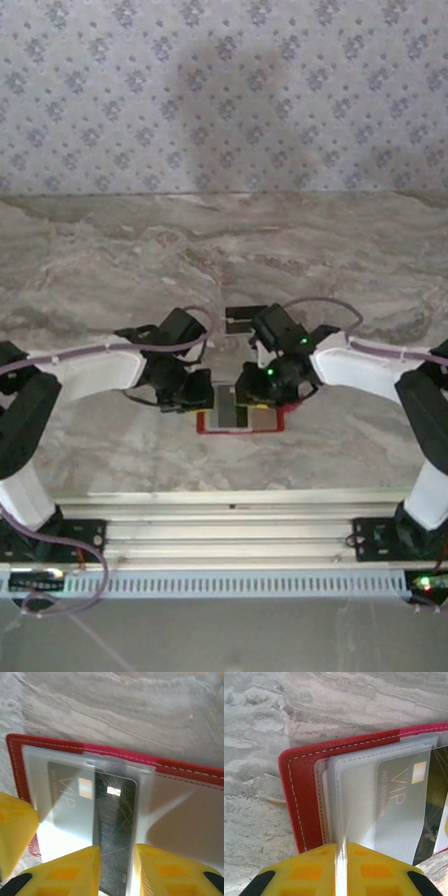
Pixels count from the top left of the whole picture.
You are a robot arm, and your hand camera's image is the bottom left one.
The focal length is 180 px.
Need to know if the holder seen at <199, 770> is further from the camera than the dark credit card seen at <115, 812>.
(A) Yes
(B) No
(B)
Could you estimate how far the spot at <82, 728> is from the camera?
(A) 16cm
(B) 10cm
(B)
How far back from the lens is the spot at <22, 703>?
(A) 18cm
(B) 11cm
(B)
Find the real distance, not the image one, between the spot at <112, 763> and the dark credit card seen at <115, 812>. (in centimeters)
3cm
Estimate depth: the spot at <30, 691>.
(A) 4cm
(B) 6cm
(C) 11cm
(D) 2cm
(C)
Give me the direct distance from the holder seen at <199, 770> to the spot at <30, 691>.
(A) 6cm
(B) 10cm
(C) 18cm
(B)
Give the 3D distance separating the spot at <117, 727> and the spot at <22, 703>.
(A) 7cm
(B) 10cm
(A)
